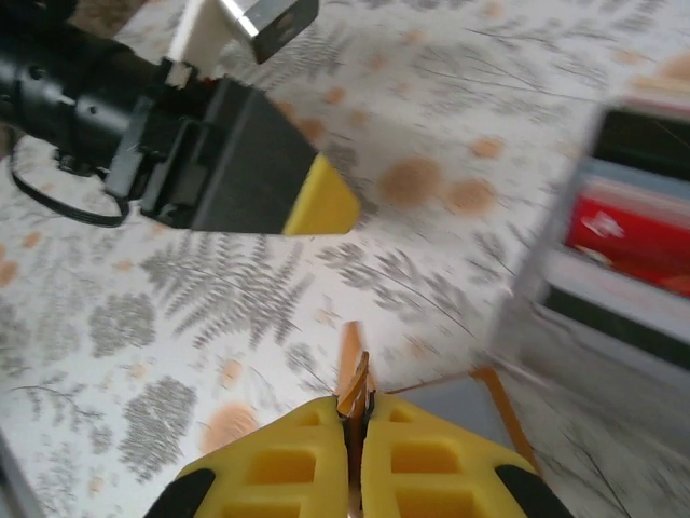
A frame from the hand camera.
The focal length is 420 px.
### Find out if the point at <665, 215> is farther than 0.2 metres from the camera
Nope.

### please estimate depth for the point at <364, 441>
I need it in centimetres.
7.0 centimetres.

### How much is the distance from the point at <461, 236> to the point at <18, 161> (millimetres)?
534 millimetres.

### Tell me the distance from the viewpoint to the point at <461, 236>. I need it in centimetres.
24.9 centimetres.

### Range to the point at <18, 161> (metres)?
0.498 metres.

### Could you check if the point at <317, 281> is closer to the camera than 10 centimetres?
Nope.

